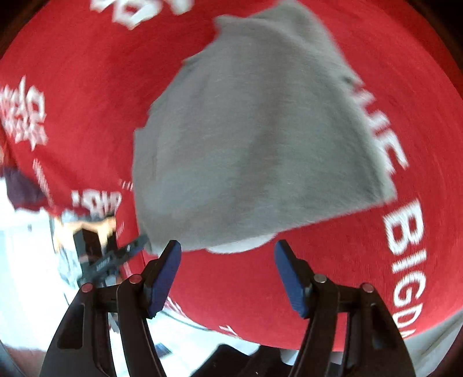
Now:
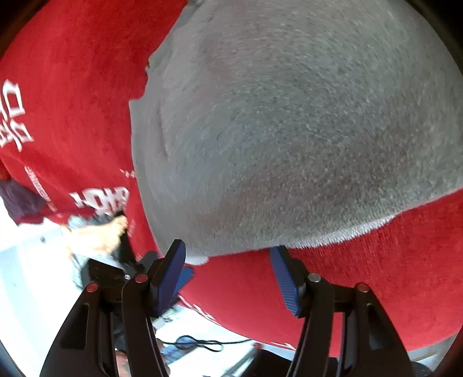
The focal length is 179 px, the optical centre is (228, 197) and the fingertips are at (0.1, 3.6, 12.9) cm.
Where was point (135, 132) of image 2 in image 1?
[136, 153]
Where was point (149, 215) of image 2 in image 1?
[139, 220]
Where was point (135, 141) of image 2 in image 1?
[136, 160]
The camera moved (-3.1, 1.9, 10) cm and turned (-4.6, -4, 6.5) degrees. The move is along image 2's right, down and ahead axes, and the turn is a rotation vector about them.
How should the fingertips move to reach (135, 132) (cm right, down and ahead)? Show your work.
Same point in image 1: (136, 153)
Lens distortion: too large to triangulate
Depth by eye: about 25.4 cm
Right of the camera: about -15.4 cm
Down from the camera: about -10.7 cm
From the fingertips = (right, down, depth) - fingertips = (-15.4, -10.7, 25.4) - (0.1, 3.6, 12.9) = (-15.5, -14.3, 12.5) cm
Between the fingers? no
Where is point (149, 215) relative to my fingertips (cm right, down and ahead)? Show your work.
Same point in image 1: (139, 220)
Lens distortion: too large to triangulate
Depth by eye: about 27.1 cm
Right of the camera: about -12.9 cm
Down from the camera: about 2.8 cm
From the fingertips = (right, down, depth) - fingertips = (-12.9, 2.8, 27.1) - (0.1, 3.6, 12.9) = (-13.0, -0.8, 14.2) cm
Between the fingers? no
